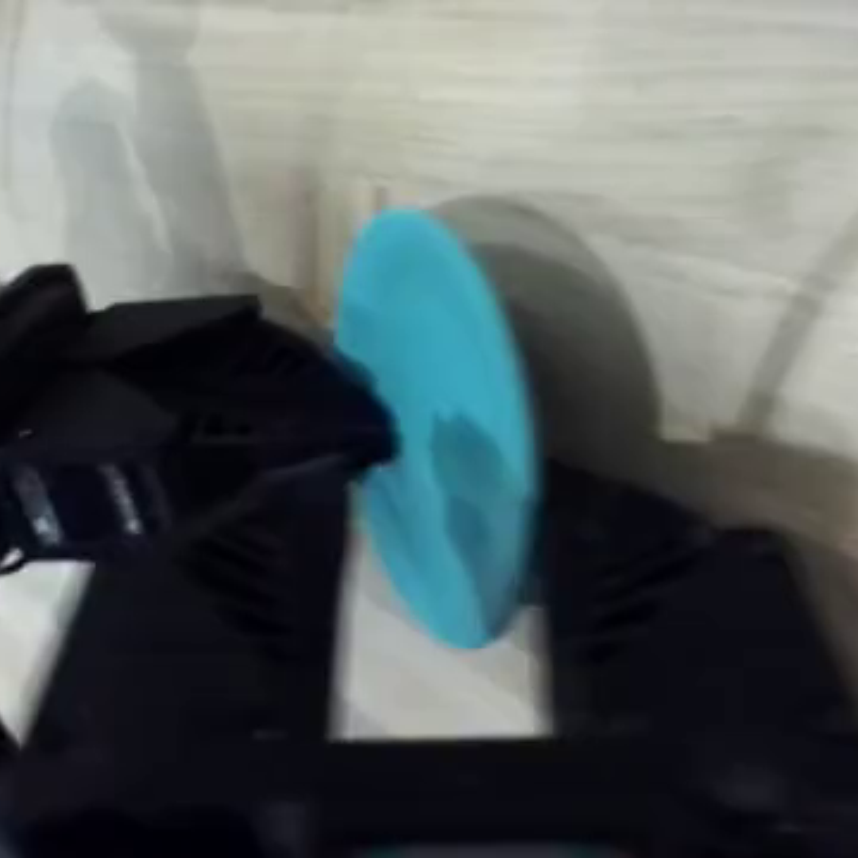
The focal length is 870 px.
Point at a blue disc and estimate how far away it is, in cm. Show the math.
Position in the image: (423, 325)
Edge pixels: (411, 210), (471, 647)
Apparent size = √((471 - 411)² + (647 - 210)²) = 441 px
Physical size ≈ 11.0 cm
Distance = focal length × physical size / apparent size = 870 × 11.0 / 441 = 21.7 cm
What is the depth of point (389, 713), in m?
0.30
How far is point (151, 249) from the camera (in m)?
0.34
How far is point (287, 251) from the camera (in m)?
0.29
